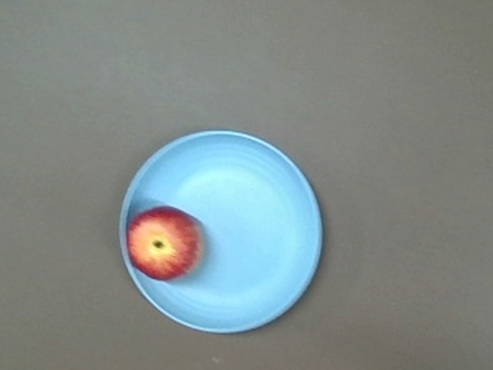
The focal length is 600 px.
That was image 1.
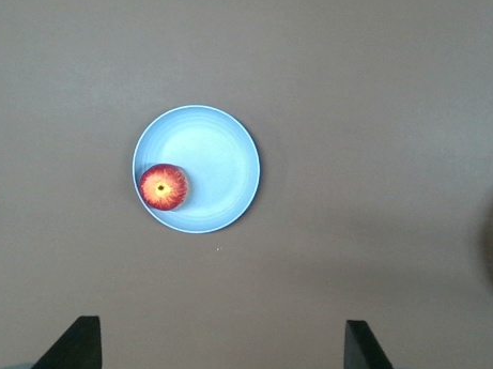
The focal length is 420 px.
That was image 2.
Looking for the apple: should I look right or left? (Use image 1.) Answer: left
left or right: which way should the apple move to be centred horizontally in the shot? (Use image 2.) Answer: right
